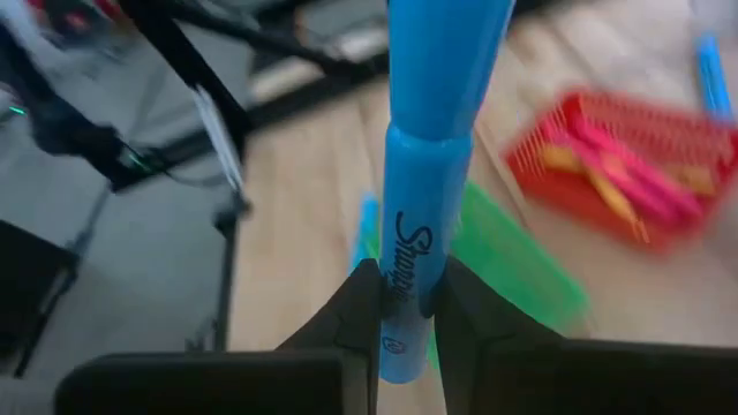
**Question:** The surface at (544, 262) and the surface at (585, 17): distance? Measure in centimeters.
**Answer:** 41.2 centimeters.

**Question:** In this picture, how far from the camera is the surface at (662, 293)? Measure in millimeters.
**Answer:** 284 millimeters.

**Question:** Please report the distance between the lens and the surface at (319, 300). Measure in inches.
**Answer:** 15.6 inches.

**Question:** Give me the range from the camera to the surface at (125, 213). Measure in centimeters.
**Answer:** 231.5 centimeters.

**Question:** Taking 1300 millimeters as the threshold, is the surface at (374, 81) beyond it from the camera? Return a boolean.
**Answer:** False

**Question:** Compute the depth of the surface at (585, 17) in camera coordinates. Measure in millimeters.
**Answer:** 503 millimeters.

